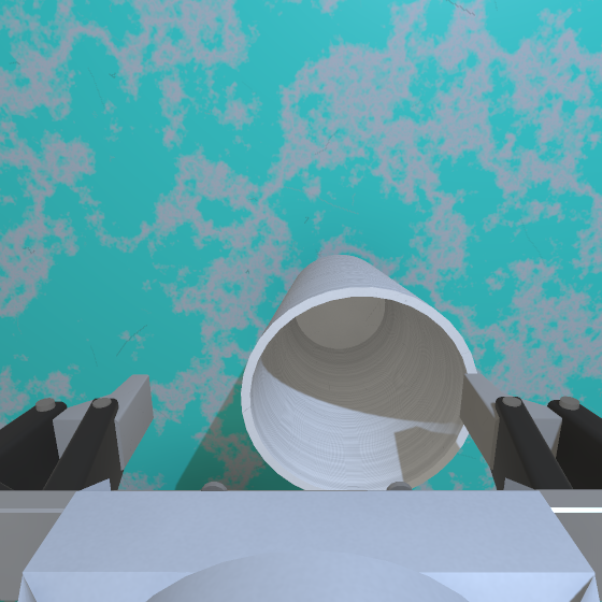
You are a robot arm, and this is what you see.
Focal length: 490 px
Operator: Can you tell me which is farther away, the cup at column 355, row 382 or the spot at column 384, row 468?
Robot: cup at column 355, row 382
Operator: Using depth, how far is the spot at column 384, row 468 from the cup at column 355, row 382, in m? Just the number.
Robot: 0.060
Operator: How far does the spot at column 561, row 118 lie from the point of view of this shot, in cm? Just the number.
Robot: 23.8
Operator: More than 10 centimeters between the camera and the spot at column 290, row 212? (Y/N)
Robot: Y
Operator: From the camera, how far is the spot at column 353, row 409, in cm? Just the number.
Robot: 21.8
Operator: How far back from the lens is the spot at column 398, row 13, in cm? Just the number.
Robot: 22.6
